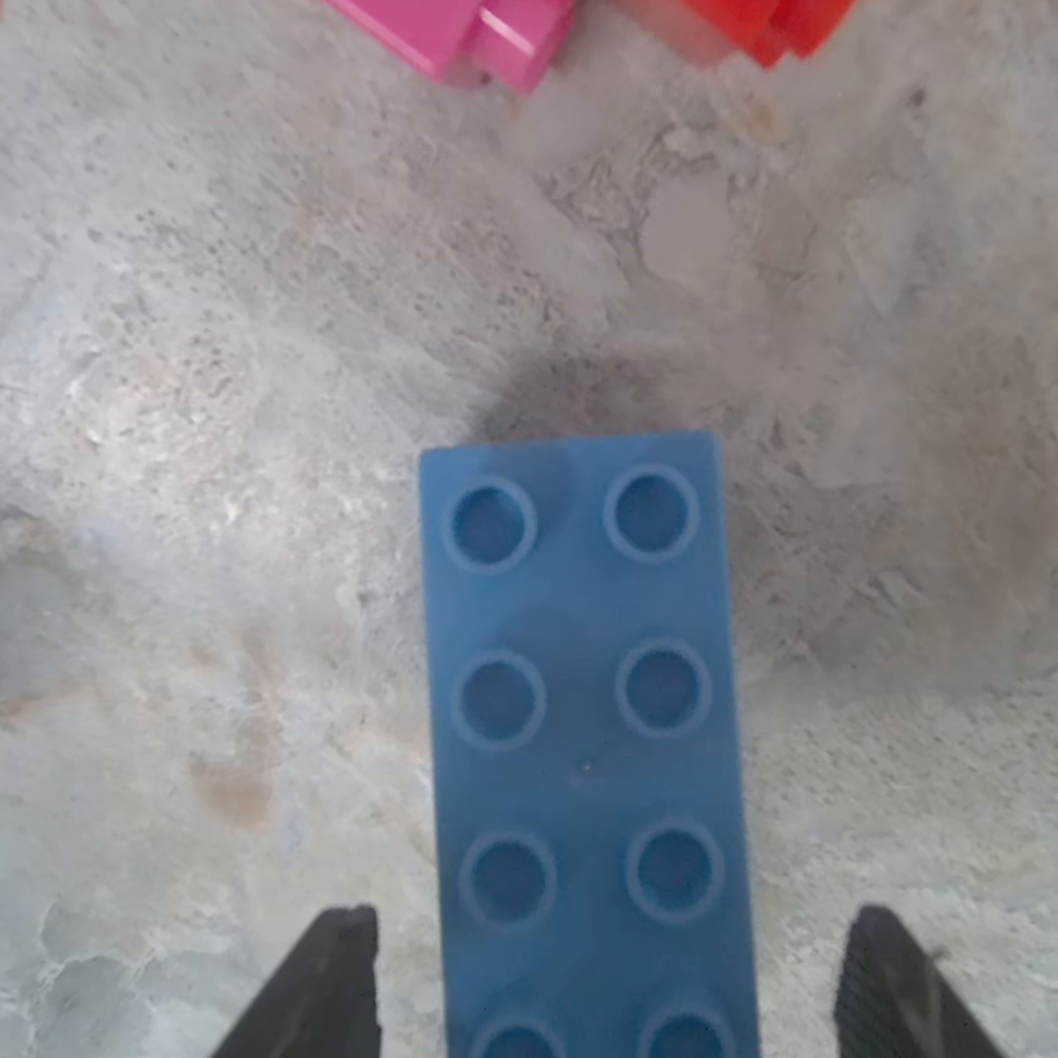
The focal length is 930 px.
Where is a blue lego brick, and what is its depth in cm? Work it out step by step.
Pixel: (598, 958)
Edge pixels: (435, 789), (739, 770)
Size in pixels = √((739 − 435)² + (789 − 770)²) = 305 px
Physical size ≈ 2.9 cm
Depth = focal length × physical size / size in pixels = 930 × 2.9 / 305 = 8.8 cm
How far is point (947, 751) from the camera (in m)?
0.130
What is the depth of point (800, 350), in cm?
11.4
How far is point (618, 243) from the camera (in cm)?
11.0
